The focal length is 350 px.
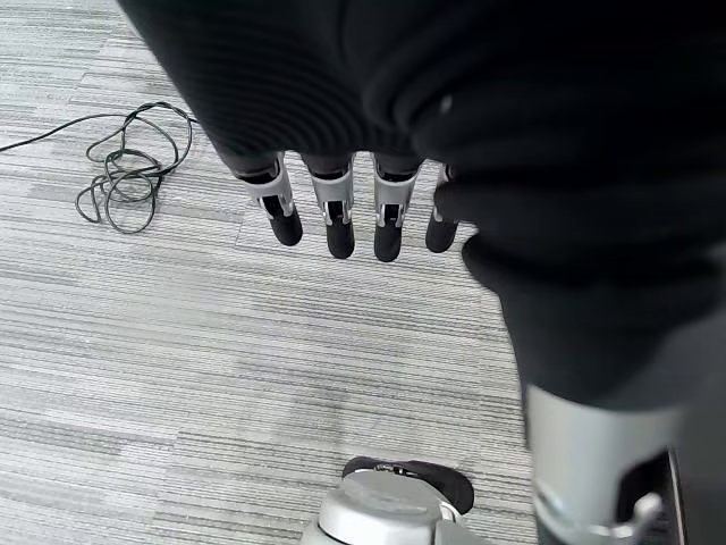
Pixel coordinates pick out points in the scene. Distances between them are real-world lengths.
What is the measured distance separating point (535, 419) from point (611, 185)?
64 millimetres

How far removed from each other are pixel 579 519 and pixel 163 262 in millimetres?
673

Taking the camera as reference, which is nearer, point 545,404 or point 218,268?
point 545,404

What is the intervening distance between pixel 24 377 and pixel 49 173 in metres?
0.390

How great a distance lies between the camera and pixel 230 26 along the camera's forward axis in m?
0.052

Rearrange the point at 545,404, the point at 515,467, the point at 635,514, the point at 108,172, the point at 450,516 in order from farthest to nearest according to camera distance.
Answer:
the point at 108,172 > the point at 515,467 > the point at 450,516 > the point at 635,514 > the point at 545,404

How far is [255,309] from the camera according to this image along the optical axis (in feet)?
1.953

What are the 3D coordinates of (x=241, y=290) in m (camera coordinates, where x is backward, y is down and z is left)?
(-0.605, -0.004, 0.221)

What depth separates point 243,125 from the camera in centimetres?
7.1

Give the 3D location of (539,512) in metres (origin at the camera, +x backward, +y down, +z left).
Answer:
(-0.127, 0.079, -0.060)

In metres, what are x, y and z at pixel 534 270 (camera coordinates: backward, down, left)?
(-0.059, -0.004, -0.027)

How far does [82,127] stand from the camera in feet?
2.331

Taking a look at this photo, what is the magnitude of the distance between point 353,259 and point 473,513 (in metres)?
0.437

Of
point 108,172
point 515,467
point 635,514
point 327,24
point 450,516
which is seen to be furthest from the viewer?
point 108,172

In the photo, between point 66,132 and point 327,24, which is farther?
point 66,132

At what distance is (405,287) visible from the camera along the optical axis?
616mm

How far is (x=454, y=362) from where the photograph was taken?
0.583 meters

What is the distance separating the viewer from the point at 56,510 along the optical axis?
1.631 ft

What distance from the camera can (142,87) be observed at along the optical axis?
78.1cm

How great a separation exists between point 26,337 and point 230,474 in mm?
410

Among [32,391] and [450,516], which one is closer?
[450,516]

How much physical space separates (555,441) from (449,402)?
486 millimetres

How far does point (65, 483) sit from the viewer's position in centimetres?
50.7
